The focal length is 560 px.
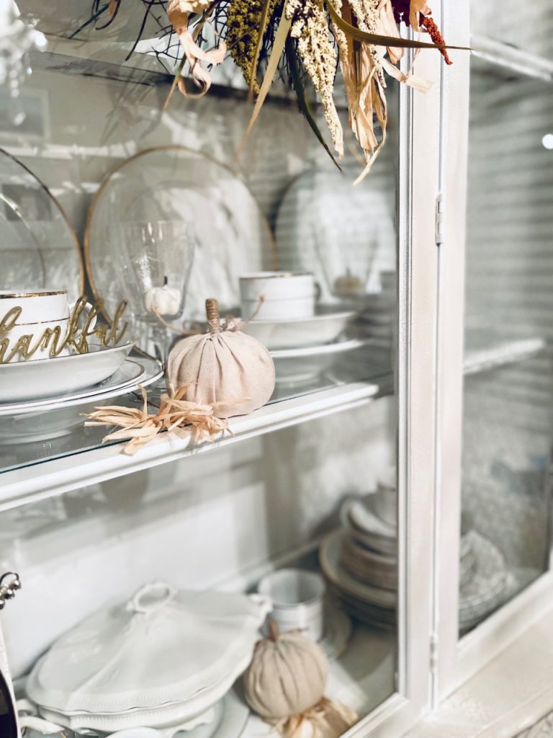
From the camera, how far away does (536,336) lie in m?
1.04

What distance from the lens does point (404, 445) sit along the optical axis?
2.47ft

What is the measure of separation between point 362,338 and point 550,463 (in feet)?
1.68

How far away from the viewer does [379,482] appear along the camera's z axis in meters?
1.09

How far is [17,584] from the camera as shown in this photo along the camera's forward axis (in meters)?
0.52

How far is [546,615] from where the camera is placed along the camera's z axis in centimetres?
105

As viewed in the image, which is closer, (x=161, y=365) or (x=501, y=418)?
(x=161, y=365)

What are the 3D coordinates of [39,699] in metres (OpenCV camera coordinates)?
(-0.29, 0.40, 0.69)

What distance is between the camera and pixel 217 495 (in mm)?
1043

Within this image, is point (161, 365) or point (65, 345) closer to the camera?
point (65, 345)

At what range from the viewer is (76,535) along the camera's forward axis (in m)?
0.87

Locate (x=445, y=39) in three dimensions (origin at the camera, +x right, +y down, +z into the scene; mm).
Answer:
(204, -398, 683)

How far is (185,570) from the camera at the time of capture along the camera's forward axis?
1.01 m

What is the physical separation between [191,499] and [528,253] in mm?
746

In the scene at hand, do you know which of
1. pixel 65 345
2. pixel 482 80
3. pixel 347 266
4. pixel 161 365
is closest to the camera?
pixel 65 345

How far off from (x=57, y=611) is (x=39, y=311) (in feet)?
1.74

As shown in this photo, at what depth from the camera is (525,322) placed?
1.03 metres

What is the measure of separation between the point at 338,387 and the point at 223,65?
50 centimetres

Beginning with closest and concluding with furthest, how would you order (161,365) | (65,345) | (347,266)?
1. (65,345)
2. (161,365)
3. (347,266)

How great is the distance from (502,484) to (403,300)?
548mm

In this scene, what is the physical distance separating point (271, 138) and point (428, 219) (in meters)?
0.43

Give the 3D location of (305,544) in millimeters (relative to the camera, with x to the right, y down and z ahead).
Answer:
(62, 371, 1192)

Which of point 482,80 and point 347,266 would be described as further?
point 347,266
